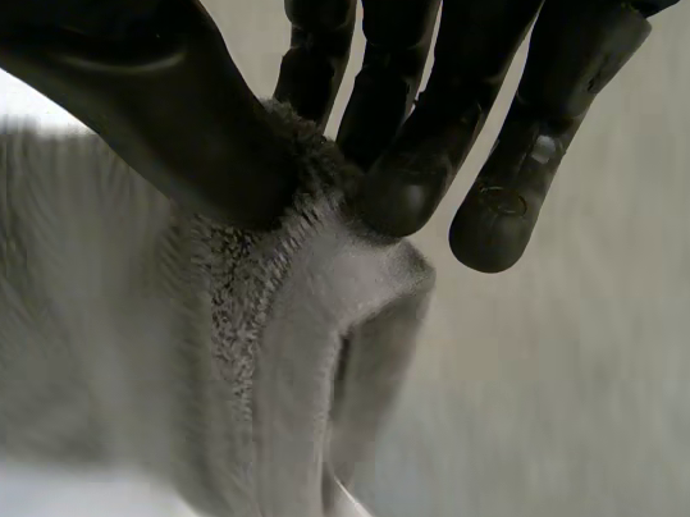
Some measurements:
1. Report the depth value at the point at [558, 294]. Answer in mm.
589 mm.
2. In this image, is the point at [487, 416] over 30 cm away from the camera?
Yep.
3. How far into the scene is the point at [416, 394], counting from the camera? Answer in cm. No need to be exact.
66 cm.
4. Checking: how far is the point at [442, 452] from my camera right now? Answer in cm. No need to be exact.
67 cm.
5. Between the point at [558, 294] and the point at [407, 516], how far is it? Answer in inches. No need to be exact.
15 in.
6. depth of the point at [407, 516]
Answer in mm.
705 mm.
